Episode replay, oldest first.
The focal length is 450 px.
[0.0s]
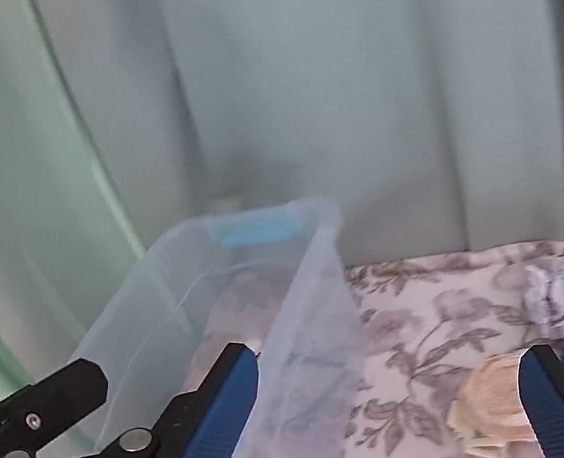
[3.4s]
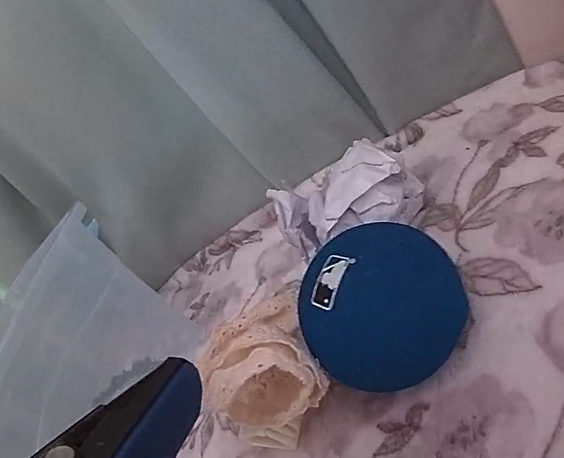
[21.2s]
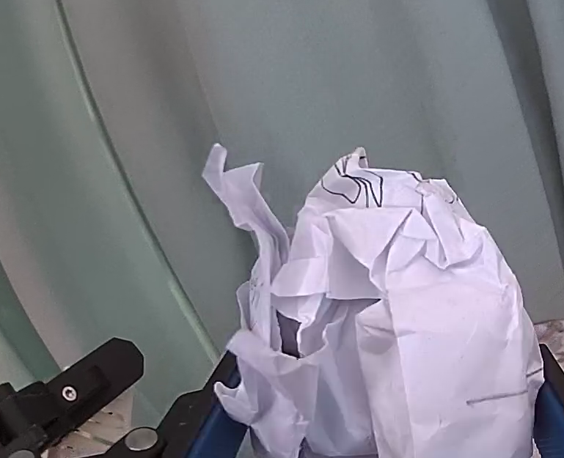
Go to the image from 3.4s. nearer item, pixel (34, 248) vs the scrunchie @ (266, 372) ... The scrunchie @ (266, 372).
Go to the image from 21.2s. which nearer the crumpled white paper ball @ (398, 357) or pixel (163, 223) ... The crumpled white paper ball @ (398, 357).
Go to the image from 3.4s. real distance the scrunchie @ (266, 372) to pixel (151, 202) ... 30 cm.
